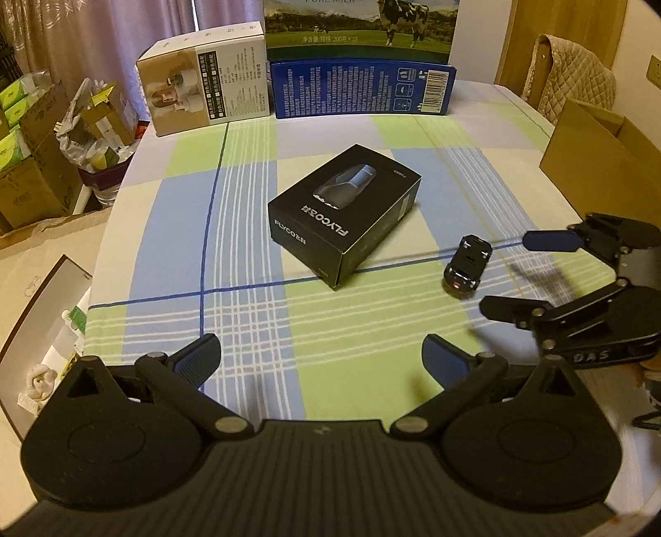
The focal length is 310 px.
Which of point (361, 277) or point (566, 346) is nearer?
point (566, 346)

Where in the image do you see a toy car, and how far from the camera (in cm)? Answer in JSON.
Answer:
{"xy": [468, 264], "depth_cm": 25.1}

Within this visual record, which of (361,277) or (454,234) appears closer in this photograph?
(361,277)

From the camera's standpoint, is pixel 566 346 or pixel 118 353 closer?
pixel 566 346

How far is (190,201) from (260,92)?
0.20m

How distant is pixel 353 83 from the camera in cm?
39.1

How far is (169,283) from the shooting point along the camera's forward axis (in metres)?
0.26

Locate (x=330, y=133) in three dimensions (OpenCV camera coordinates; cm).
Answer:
(1.2, -17.7, 39.8)

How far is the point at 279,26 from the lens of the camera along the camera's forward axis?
0.31 m

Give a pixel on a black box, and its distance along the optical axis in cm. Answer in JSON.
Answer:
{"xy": [345, 215], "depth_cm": 24.3}

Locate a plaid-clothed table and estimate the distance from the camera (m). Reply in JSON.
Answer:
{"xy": [248, 314], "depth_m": 0.241}

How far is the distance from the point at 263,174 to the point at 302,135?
0.314ft

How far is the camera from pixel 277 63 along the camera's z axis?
35.1 centimetres

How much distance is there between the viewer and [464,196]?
1.073 feet

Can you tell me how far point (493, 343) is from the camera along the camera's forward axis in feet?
0.73

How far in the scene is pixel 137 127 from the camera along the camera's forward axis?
843mm

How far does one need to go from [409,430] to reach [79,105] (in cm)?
111.8

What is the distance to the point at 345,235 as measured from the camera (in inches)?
9.10

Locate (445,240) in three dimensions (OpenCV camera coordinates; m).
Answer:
(0.122, -0.022, 0.288)

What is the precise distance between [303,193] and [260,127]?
0.710 ft
